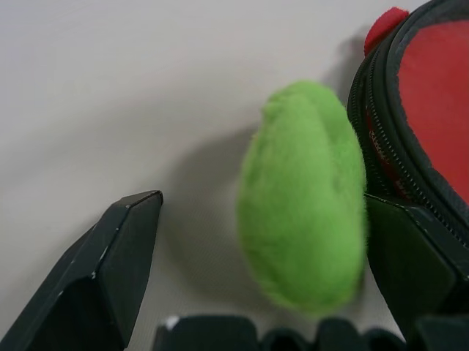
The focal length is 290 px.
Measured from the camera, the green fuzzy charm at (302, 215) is 6.3 centimeters away.
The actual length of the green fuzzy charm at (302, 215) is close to 6.0 centimeters.
